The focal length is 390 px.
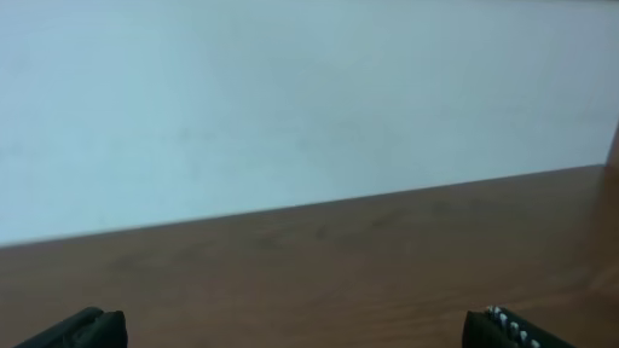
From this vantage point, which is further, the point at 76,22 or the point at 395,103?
the point at 395,103

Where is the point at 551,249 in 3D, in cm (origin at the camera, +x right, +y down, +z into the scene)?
(37.5, 11.7, 60.9)

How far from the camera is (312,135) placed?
2.204 ft

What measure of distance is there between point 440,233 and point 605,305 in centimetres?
22.8

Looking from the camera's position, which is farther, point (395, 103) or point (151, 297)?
point (395, 103)

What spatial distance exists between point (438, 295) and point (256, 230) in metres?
0.285

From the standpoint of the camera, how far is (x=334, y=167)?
0.713m

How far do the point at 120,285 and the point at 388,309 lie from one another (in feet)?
1.084

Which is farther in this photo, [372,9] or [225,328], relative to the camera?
[372,9]

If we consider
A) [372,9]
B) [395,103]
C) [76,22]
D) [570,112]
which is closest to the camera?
[76,22]

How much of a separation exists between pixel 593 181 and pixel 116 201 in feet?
3.200

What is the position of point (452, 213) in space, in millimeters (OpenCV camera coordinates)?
(257, 71, 710)

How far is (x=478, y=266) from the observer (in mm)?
557

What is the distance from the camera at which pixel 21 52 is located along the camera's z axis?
0.477 metres

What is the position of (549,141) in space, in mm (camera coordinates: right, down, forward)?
(548, -72, 912)

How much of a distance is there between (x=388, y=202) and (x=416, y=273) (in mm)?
223

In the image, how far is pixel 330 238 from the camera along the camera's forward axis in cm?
61.0

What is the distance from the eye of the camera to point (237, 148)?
625 millimetres

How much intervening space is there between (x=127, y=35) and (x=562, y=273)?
67.7 centimetres

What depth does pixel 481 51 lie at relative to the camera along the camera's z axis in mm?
746

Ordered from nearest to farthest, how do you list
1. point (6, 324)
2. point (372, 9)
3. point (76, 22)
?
point (6, 324) → point (76, 22) → point (372, 9)

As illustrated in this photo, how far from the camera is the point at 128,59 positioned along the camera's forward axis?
524 millimetres

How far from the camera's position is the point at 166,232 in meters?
0.599
